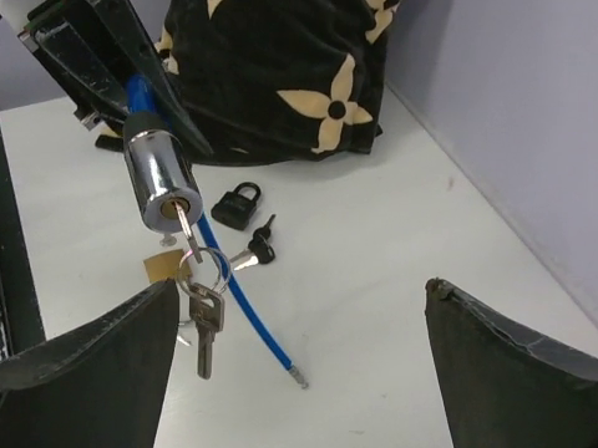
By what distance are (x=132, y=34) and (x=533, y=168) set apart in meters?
0.610

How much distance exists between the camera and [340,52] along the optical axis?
2.319ft

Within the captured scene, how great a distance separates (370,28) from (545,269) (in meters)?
0.457

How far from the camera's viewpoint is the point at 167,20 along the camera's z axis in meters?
0.779

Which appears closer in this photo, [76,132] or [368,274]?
[368,274]

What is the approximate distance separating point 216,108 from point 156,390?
66.6cm

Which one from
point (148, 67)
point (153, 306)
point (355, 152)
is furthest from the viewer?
point (355, 152)

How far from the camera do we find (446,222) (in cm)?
78.5

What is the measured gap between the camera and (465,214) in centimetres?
79.7

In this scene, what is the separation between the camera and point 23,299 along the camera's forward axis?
2.152ft

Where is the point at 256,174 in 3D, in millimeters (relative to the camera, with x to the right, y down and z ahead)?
(-71, -82, 817)

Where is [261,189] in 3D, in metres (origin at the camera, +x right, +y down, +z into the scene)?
(-0.061, -0.056, 0.796)

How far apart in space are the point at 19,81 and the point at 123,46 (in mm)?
715

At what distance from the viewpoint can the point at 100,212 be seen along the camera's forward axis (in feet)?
2.458

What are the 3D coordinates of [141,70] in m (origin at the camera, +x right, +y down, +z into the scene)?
(-0.105, -0.103, 0.328)

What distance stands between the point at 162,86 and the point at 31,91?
725mm

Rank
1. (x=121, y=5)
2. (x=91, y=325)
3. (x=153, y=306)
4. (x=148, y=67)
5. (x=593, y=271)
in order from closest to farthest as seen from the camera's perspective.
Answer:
(x=91, y=325)
(x=153, y=306)
(x=121, y=5)
(x=148, y=67)
(x=593, y=271)

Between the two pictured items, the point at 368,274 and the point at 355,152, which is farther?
the point at 355,152

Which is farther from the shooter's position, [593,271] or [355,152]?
[355,152]

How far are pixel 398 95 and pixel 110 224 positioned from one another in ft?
1.942

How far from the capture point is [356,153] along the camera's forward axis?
86.2 cm

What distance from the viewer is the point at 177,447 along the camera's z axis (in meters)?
0.558

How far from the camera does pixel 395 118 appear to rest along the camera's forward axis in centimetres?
92.5
